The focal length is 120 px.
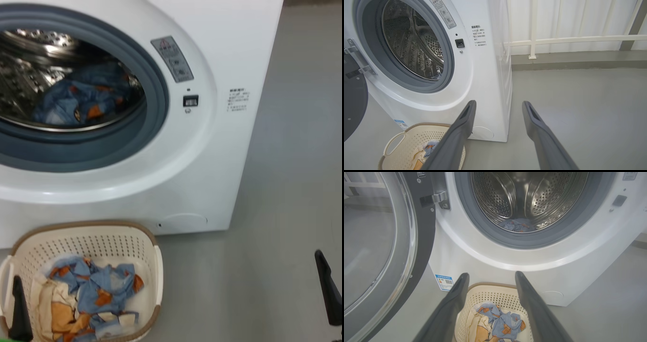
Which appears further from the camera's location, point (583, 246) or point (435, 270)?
point (435, 270)

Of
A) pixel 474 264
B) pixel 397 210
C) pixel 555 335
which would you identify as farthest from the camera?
pixel 474 264

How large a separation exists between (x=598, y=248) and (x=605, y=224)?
0.216 ft

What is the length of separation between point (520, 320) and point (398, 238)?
0.469 metres

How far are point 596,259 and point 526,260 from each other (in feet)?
0.648

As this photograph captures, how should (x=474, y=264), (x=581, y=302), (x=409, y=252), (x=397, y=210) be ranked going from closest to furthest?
(x=397, y=210) < (x=409, y=252) < (x=474, y=264) < (x=581, y=302)

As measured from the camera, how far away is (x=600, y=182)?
0.737 feet

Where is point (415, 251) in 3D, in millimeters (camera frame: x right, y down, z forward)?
(-152, -6, 222)

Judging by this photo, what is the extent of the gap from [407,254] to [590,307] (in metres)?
0.746

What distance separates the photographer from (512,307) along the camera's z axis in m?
0.493

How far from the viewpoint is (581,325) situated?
0.480 meters

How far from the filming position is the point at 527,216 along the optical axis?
600mm

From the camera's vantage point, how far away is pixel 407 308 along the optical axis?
18.59 inches

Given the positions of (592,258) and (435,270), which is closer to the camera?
(592,258)

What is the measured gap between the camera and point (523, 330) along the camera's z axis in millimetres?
443

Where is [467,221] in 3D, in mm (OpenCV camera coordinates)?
(-74, -87, 311)

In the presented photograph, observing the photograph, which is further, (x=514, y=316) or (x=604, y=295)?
(x=604, y=295)

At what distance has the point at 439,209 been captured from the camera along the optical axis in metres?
0.288

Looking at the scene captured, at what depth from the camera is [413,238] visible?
0.207 meters

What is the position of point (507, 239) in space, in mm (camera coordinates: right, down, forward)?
(36, -43, 341)

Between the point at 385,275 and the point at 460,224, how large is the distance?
195 millimetres

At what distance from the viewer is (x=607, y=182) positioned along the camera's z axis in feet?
0.723

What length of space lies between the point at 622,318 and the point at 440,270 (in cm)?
83.4
